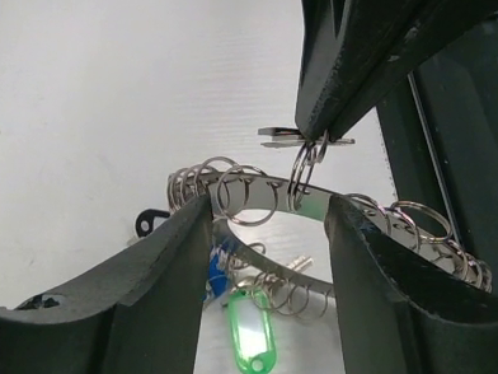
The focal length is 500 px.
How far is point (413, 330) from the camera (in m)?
0.062
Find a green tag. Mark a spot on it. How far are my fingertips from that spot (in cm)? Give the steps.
Where the fingertips would meet: pixel (268, 208), depth ≈ 14.9 cm
Green tag: pixel (252, 333), depth ≈ 27.5 cm
Forward = object depth - fingertip depth = 27.5 - 14.9 = 12.6 cm
Right of the fingertips ≈ -1.0 cm
Down from the fingertips ≈ 8.4 cm
Distance = √(forward² + right² + down²) = √(12.6² + (-1.0)² + 8.4²) = 15.2 cm
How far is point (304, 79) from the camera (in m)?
0.141
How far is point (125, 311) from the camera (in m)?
0.070
